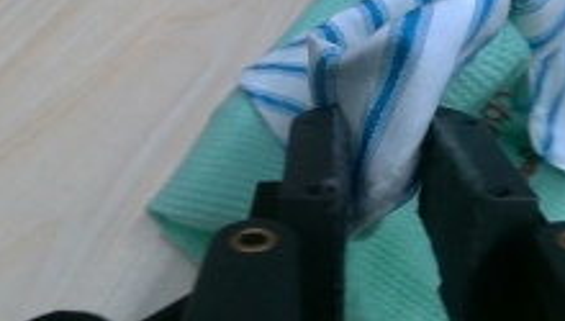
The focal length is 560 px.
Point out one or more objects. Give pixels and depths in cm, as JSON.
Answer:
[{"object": "blue-and-white striped strip", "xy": [458, 29], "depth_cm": 8.8}]

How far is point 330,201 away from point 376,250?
88 mm

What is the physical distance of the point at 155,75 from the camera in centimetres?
19.2

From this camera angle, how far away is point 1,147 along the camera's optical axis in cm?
18.2

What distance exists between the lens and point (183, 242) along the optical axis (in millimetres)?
163

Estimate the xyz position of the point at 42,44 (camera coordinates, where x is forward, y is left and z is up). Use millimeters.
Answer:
(199, 83, 40)

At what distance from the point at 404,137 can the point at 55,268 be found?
115mm

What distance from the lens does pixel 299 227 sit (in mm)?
76

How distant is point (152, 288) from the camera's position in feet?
0.526

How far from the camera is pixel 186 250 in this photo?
0.535ft

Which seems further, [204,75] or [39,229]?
[204,75]

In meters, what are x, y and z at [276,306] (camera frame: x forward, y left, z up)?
(0.061, 0.001, -0.015)

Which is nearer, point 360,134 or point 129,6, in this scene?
point 360,134

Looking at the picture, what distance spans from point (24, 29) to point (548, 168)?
0.184 meters

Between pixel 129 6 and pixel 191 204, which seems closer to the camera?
pixel 191 204

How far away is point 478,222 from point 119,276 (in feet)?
0.386

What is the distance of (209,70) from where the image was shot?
0.193 meters

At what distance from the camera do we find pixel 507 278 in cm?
7.3
